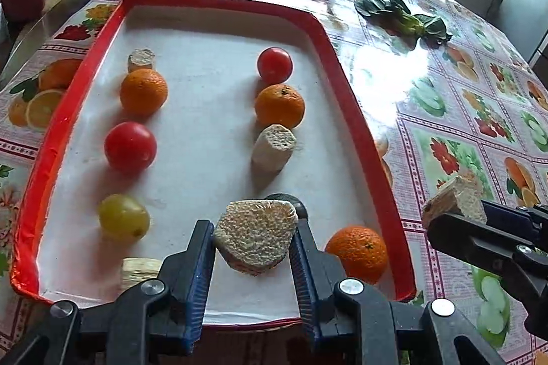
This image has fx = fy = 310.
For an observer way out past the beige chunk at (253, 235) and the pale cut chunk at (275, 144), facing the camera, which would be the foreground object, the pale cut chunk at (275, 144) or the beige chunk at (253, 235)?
The pale cut chunk.
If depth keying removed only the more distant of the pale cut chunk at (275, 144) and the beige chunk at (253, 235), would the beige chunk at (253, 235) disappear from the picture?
No.
